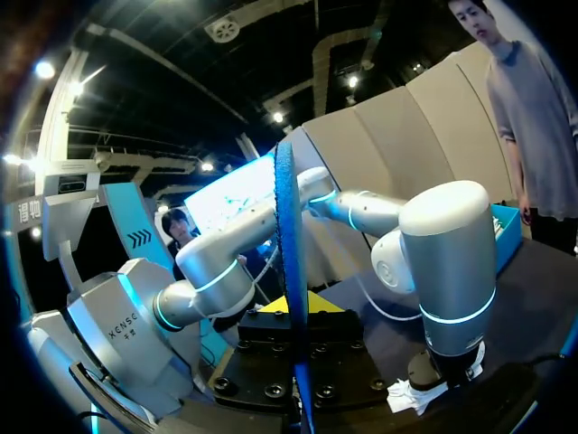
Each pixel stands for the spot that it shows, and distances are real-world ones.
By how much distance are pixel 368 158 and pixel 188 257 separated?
76.74 inches

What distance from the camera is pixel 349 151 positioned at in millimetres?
1817

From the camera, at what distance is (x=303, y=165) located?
1.904 metres

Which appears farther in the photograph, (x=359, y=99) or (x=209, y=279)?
(x=359, y=99)

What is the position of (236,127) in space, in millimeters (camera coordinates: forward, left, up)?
(4894, 1948, 2823)

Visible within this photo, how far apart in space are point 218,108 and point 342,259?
4.503 m

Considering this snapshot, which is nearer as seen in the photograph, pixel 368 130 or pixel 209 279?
pixel 209 279

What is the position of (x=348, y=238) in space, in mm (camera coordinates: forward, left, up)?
(1983, -493, -169)

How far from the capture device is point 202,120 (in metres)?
3.913

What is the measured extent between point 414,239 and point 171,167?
5.992m

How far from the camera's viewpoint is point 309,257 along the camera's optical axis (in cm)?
235.1

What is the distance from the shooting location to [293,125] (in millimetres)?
5148

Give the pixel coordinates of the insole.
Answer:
[287,235]

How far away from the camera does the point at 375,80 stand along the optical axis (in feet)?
12.908

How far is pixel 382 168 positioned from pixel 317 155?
0.748 metres

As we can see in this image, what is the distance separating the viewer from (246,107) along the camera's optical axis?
4273mm

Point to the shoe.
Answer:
(423, 394)

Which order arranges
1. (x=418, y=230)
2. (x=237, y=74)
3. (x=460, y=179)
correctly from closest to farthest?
1. (x=418, y=230)
2. (x=460, y=179)
3. (x=237, y=74)

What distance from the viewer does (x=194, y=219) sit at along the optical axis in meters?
1.641
